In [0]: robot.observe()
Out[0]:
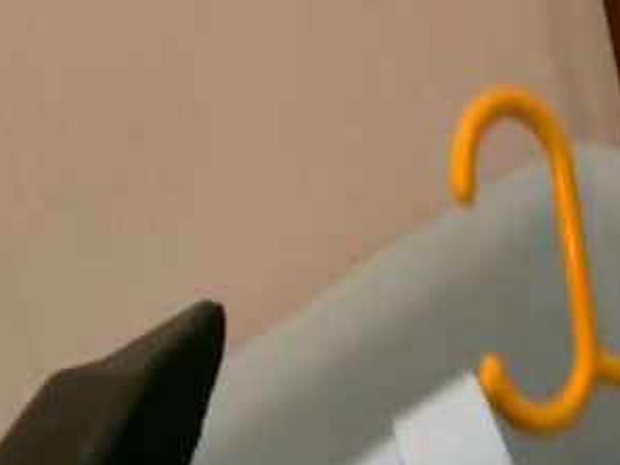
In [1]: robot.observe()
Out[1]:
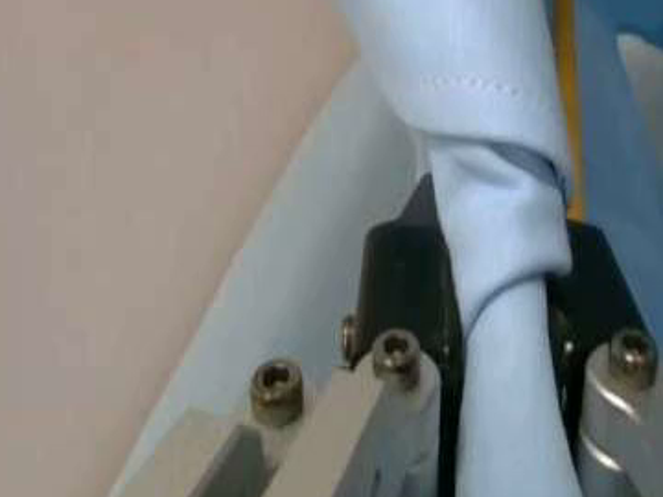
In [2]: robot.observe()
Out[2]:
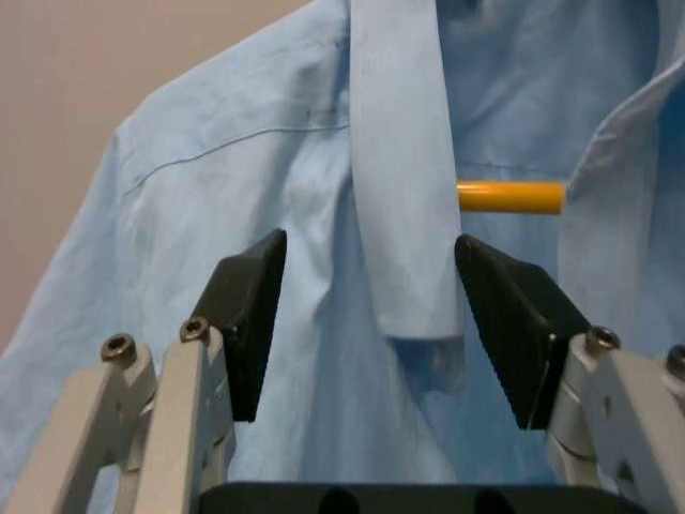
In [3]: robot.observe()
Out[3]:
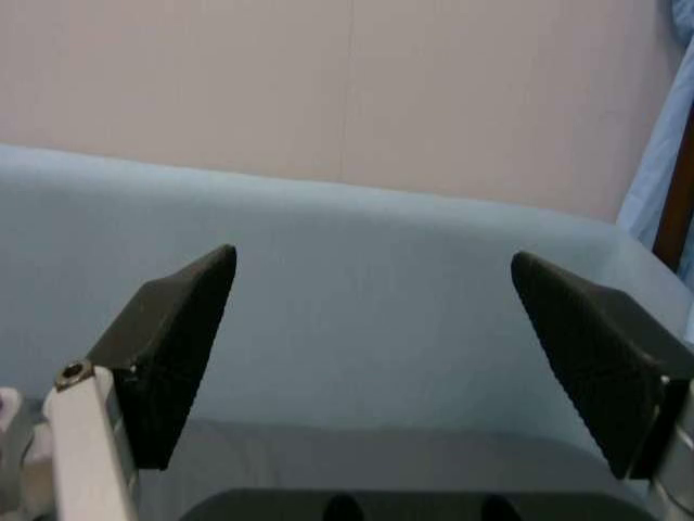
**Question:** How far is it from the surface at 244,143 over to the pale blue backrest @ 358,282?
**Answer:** The estimated distance from the pale blue backrest @ 358,282 to the surface at 244,143 is 19.9 centimetres.

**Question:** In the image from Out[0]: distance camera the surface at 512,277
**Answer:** The surface at 512,277 has a depth from the camera of 75.4 centimetres.

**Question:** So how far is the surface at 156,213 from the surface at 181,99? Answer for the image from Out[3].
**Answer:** Straight-line distance, the surface at 156,213 to the surface at 181,99: 13.1 centimetres.

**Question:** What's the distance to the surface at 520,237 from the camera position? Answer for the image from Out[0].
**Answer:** The distance between the lens and the surface at 520,237 is 76.6 centimetres.

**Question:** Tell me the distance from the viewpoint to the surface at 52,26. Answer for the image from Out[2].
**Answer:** In camera coordinates, the surface at 52,26 has a depth of 41.2 centimetres.

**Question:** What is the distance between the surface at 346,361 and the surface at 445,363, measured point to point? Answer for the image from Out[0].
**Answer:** The surface at 346,361 and the surface at 445,363 sit about 11.4 centimetres from each other.

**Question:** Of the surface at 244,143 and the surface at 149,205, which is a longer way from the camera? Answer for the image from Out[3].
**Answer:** Seen from the camera, of the surface at 244,143 and the surface at 149,205 the further one is the surface at 244,143.

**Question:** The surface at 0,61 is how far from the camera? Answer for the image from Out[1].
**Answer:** The surface at 0,61 has a depth from the camera of 45.9 centimetres.

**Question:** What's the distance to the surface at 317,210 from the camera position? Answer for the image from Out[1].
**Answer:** The z-distance from the camera to the surface at 317,210 is 59.8 centimetres.

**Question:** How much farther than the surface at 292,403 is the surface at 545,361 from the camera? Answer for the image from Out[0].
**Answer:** The additional distance from the camera to the surface at 545,361, beyond the surface at 292,403, is 10.4 centimetres.

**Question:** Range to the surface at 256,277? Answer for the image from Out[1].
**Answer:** The surface at 256,277 lies at roughly 55.1 centimetres from the camera.

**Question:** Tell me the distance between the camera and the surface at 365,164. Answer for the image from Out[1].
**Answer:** From the lens, the surface at 365,164 is about 62.5 centimetres away.

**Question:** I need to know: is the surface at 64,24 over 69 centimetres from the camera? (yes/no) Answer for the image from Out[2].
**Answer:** no

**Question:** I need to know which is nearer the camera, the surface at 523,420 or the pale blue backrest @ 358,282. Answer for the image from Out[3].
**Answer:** From the camera's viewpoint, the closer of the surface at 523,420 and the pale blue backrest @ 358,282 is the pale blue backrest @ 358,282.

